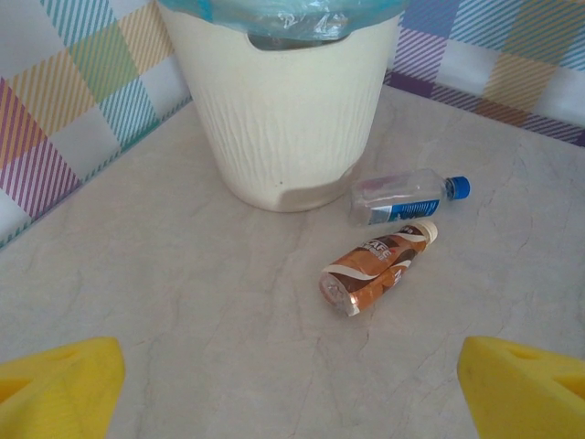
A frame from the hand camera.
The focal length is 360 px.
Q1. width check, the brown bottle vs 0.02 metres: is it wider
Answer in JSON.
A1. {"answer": true}

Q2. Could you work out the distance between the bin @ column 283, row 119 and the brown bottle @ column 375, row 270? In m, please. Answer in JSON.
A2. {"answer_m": 0.183}

